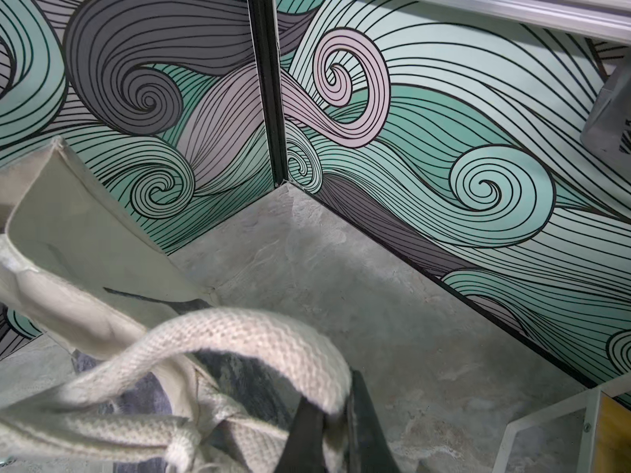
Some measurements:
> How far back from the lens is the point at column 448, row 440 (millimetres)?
337 millimetres.
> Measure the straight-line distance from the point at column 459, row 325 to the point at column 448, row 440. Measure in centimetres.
16.0 centimetres.
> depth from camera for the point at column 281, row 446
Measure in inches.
5.4 inches.
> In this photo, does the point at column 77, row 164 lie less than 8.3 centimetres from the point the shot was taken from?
No.
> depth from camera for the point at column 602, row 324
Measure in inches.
13.7 inches.
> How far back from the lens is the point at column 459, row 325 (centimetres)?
43.4 centimetres.
